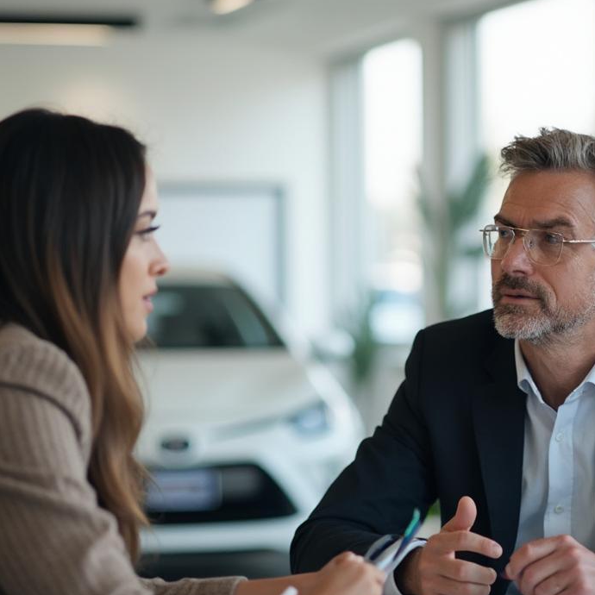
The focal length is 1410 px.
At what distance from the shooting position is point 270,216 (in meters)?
12.4

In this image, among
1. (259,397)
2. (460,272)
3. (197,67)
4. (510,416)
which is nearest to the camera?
(510,416)

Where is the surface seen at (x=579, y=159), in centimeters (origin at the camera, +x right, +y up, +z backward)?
(53, 26, -263)

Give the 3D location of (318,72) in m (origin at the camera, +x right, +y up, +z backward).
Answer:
(0.19, 1.97, -12.47)

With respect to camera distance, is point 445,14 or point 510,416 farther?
point 445,14

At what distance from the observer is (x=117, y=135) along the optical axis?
1749 millimetres

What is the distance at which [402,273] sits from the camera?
1129 cm

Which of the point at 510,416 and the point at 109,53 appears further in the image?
the point at 109,53

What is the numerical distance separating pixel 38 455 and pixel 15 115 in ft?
1.48

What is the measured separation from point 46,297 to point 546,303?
117cm

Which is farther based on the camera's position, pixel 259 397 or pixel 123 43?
pixel 123 43

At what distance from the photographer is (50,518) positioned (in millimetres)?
1509

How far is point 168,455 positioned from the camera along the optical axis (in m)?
5.26

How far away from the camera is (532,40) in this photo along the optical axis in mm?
9402

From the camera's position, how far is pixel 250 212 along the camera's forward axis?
12.3 metres

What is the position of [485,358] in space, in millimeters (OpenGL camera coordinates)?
(355, -115, -2660)

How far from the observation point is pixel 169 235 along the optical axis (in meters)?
12.2

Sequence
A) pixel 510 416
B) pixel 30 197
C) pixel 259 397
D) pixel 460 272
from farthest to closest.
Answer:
pixel 460 272, pixel 259 397, pixel 510 416, pixel 30 197

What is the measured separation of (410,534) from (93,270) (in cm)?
53

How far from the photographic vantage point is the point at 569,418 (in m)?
2.53

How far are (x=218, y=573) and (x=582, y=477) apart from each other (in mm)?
3332

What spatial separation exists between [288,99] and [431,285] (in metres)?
2.80

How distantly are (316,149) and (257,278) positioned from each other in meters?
1.25
